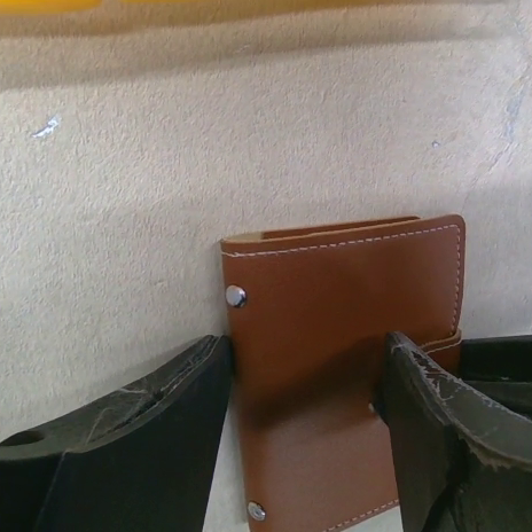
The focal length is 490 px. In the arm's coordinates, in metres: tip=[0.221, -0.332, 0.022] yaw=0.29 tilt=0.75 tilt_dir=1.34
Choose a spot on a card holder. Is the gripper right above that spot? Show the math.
Card holder: at (334, 284)
Going straight down, the gripper lands at: (302, 343)
Gap right in the picture ~ 0.010 m
Gap up in the picture ~ 0.018 m
Picture right, in the arm's axes = (cos(yaw), sin(yaw)) = (cos(0.29), sin(0.29)) = (0.958, 0.286)
Picture up, in the arm's axes = (-sin(yaw), cos(yaw)) = (-0.286, 0.958)
Move = gap right * picture right + gap up * picture up = 0.010 * (0.958, 0.286) + 0.018 * (-0.286, 0.958) = (0.004, 0.020) m
New position = tip + move = (0.221, -0.332) + (0.004, 0.020) = (0.225, -0.312) m
Length of the move = sqrt(0.004**2 + 0.020**2) = 0.02040 m
Lined up (within 0.02 m)? 0.02040 >= 0.02, so no
